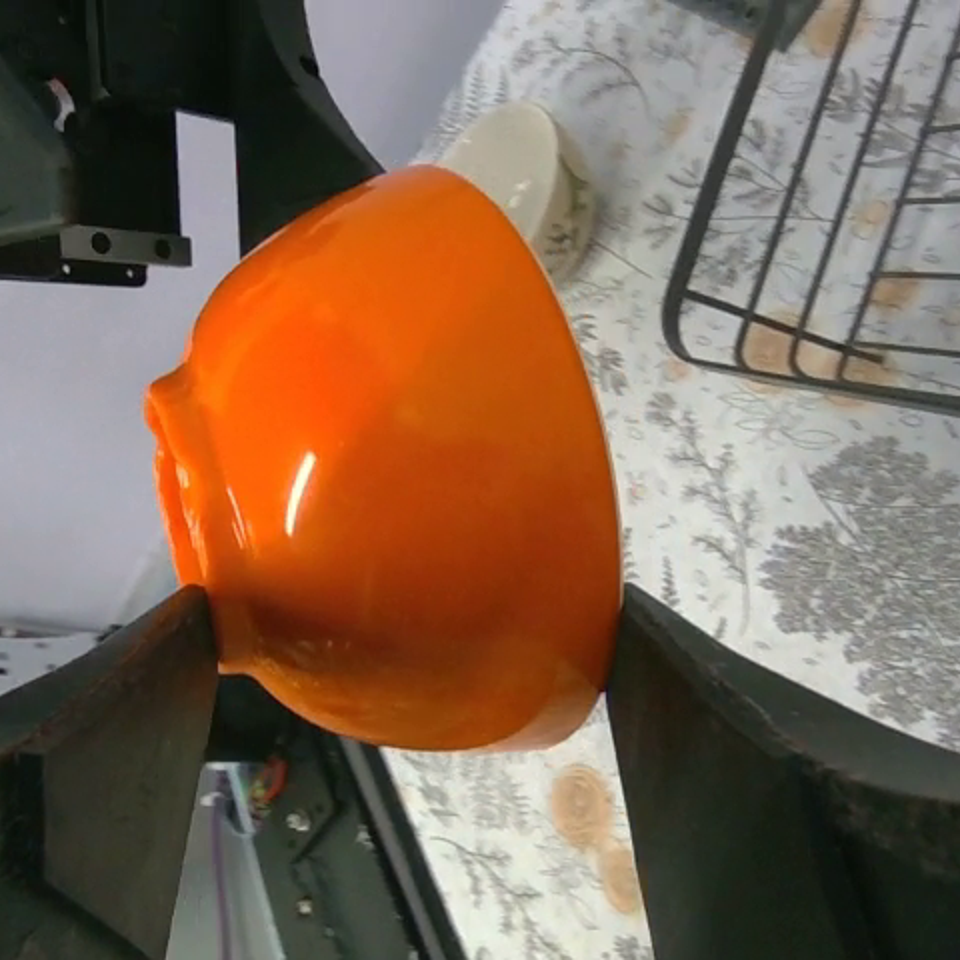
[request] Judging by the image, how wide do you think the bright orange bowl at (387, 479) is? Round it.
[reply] 7 cm.
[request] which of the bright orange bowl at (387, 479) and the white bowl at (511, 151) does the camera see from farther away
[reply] The white bowl.
